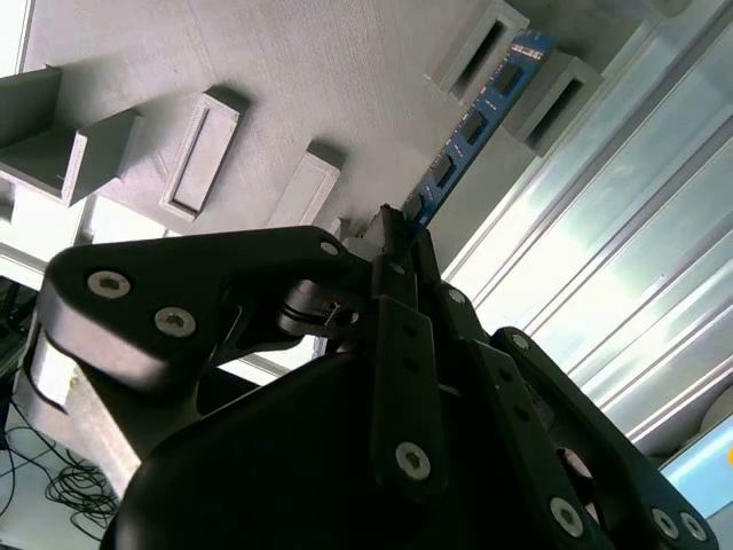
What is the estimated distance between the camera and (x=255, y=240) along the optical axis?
102mm

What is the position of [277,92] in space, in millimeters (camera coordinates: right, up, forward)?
(-37, 76, 190)

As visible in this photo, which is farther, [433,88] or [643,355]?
[643,355]

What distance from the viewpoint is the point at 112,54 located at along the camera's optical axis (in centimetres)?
18.4

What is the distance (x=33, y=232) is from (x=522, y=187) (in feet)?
0.824

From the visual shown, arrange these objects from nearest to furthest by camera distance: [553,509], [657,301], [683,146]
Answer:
[553,509], [683,146], [657,301]

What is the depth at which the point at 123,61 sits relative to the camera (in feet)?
0.607

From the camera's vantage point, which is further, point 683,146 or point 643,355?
point 643,355

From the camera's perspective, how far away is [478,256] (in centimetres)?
23.6

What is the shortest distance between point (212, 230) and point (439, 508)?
0.192 m

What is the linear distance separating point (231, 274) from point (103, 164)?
13.9 centimetres

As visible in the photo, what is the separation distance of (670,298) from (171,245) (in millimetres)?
261

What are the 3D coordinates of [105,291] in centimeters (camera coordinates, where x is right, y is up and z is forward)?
(-4.1, -0.3, 7.1)

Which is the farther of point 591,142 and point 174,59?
point 591,142

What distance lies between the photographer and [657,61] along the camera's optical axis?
187 millimetres

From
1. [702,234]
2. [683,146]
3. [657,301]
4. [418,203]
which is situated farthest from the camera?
[657,301]

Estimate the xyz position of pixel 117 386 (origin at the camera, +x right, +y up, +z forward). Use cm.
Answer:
(-3.7, -1.7, 6.8)

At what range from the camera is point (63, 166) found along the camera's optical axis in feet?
0.615

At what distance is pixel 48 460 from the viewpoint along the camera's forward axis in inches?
56.98

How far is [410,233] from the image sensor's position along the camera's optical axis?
146mm

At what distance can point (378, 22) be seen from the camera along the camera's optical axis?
17.6 cm

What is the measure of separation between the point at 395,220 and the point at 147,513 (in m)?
0.117
